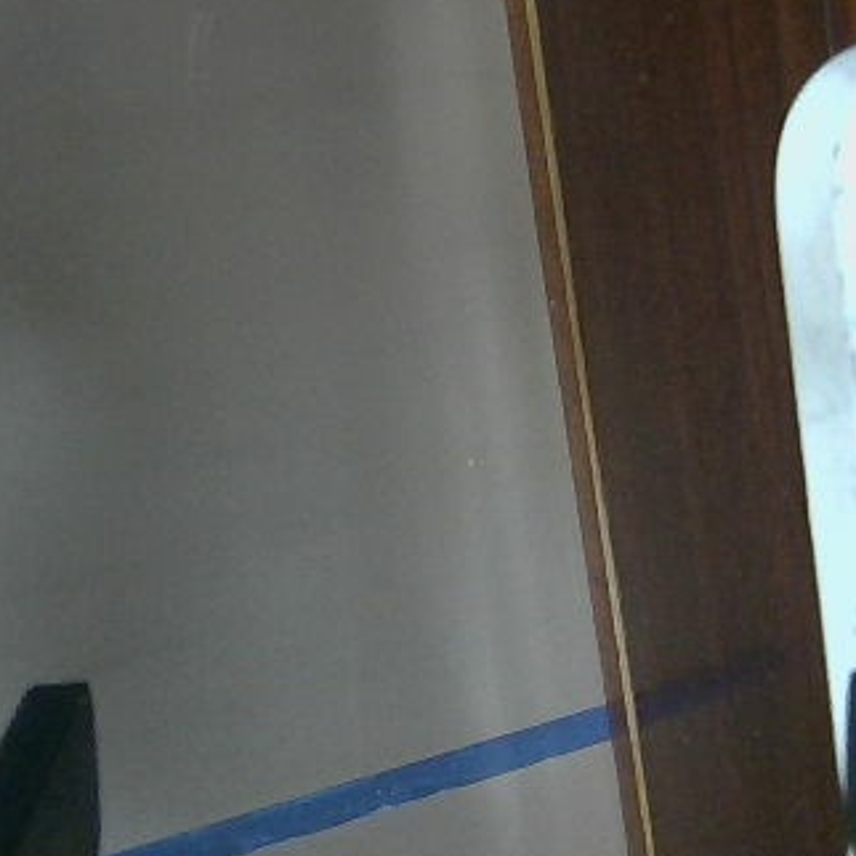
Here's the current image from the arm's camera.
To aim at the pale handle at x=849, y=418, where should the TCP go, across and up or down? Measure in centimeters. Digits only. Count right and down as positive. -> [4.7, -3.9]
